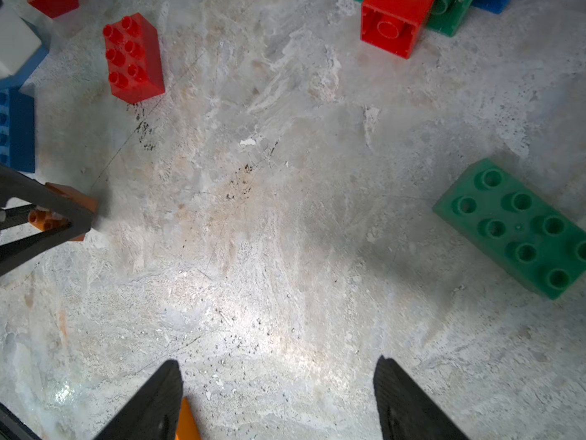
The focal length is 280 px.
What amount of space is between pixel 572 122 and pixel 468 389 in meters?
0.14

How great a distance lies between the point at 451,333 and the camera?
17.0 centimetres

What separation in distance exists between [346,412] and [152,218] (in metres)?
0.18

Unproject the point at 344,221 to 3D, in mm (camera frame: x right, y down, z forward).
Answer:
(31, 1, 181)

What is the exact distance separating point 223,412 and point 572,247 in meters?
0.22

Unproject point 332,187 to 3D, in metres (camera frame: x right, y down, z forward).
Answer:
(0.024, -0.020, 0.182)

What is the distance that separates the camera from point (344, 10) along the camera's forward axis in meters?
0.18

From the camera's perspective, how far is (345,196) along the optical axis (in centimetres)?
18.1

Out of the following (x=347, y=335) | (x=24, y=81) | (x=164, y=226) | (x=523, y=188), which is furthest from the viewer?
(x=24, y=81)

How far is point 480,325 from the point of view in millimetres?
167

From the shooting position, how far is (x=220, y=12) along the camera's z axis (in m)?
0.20

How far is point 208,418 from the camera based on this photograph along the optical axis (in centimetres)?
19.8

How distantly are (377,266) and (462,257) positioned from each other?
4.6 cm

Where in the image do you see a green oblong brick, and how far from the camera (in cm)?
(516,228), 14.5 cm

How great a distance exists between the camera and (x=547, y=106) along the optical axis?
0.16 metres

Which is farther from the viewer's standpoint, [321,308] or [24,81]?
[24,81]

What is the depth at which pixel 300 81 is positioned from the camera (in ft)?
0.61

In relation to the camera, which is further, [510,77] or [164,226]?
[164,226]
